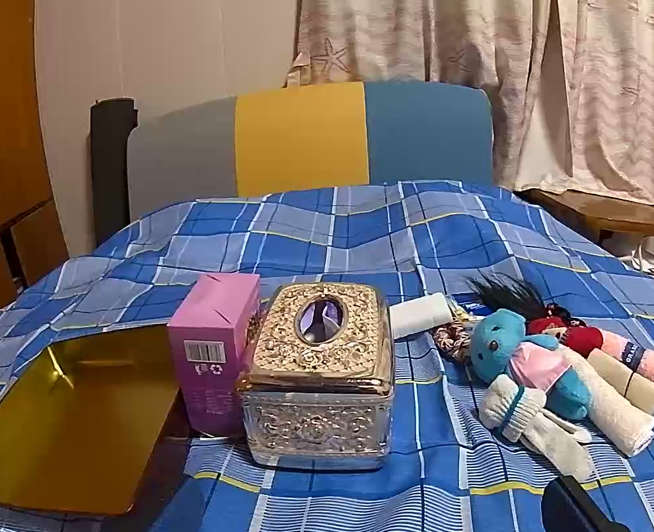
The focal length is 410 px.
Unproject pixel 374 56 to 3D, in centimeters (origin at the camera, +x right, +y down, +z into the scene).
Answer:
(13.3, -70.9, 122.4)

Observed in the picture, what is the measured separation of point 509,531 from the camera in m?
0.232

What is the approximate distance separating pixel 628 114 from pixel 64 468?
1.770 m

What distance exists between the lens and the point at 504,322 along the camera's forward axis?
398 millimetres

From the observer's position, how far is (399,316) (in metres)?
0.508

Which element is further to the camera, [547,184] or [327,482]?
[547,184]

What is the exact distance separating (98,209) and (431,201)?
112.8 cm

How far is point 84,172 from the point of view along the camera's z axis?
4.680ft

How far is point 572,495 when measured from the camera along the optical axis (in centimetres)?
7.3

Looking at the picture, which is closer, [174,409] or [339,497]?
[339,497]

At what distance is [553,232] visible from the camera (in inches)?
33.51

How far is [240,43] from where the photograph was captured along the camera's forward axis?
4.167 ft

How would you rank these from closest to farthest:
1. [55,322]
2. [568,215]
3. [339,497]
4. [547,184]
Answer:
[339,497] < [55,322] < [568,215] < [547,184]

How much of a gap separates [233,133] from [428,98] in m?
0.580

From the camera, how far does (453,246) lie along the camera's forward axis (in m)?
0.745

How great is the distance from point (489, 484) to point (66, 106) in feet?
5.915

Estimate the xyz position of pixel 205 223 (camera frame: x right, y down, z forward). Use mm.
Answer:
(-276, -105, 899)

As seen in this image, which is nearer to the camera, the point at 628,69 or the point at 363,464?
the point at 363,464

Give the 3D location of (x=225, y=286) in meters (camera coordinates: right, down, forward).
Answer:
(-0.093, 0.016, 0.368)

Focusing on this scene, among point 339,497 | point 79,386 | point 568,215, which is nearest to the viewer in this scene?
point 339,497

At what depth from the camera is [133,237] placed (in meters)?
0.991

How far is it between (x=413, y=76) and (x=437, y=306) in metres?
1.034

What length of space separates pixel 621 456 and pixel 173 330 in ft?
1.382
